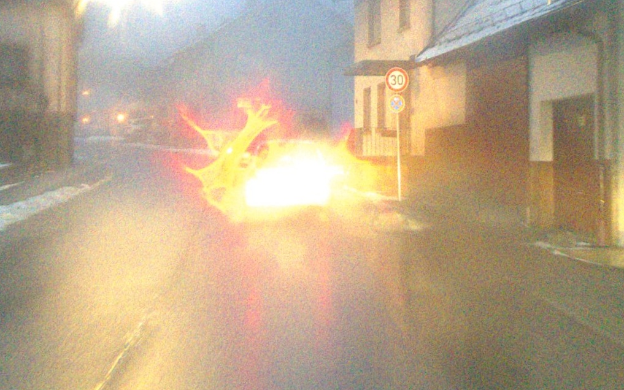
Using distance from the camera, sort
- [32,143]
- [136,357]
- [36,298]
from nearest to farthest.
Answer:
[136,357] → [36,298] → [32,143]

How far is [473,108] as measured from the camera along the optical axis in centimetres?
2122

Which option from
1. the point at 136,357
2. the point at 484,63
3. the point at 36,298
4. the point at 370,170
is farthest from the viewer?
the point at 370,170

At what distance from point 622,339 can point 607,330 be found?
36 centimetres

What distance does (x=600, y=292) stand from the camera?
1006cm

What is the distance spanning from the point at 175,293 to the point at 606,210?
24.6 ft

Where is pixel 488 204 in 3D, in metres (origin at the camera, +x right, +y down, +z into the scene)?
(3.56, 0.18, 20.03)

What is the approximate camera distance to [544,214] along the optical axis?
691 inches

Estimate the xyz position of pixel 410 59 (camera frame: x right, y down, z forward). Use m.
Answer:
(2.46, -3.22, 24.55)

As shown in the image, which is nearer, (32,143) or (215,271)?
(215,271)

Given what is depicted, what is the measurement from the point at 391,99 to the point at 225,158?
7.14 m

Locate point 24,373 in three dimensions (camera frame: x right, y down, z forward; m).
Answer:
(-1.87, 1.10, 6.56)

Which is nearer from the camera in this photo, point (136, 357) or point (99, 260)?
point (136, 357)

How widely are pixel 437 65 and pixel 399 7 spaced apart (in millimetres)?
3500

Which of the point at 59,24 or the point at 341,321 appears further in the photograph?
the point at 59,24

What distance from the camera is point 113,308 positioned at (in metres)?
8.99

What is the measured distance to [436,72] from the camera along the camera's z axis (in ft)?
78.9

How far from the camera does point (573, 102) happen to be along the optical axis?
16466mm

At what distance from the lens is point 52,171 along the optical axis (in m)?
33.9

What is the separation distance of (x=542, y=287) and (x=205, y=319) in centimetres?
379

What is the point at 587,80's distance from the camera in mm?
15571

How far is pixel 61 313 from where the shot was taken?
8.76 m

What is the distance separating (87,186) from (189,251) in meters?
15.0
